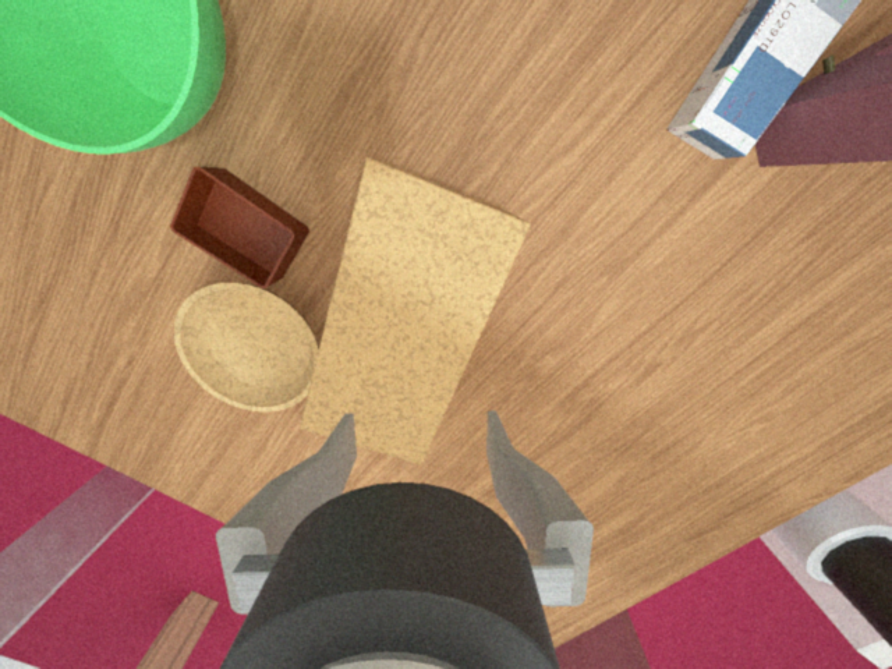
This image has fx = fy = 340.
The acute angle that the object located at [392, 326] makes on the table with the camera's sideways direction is 69°.
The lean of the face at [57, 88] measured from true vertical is 26°.
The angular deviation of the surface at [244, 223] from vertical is 90°.
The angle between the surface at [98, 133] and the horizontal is 70°.
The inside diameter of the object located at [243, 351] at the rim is 10 centimeters.
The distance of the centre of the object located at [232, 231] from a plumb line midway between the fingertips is 15 centimeters.
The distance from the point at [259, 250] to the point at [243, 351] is 9 centimeters.
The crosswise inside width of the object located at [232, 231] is 4 centimeters.
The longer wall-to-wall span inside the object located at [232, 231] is 6 centimeters.
